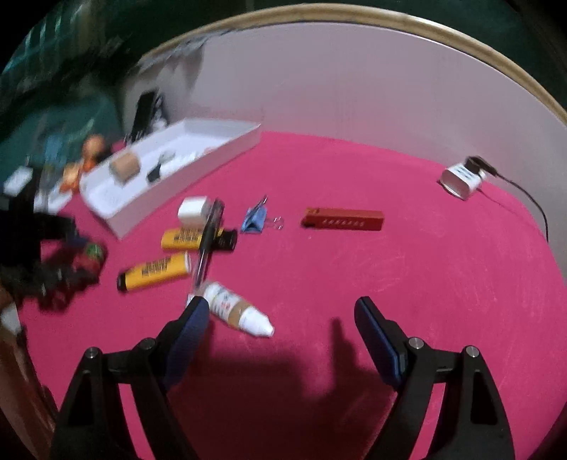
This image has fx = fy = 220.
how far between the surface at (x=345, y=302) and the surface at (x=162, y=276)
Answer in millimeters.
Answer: about 157 mm
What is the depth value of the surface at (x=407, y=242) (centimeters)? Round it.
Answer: about 20 cm
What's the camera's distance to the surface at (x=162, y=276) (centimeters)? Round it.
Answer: about 17 cm
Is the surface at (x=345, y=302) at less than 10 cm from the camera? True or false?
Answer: false
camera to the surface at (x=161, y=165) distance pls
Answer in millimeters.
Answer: about 284 mm
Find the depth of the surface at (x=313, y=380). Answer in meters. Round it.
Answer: about 0.12 m
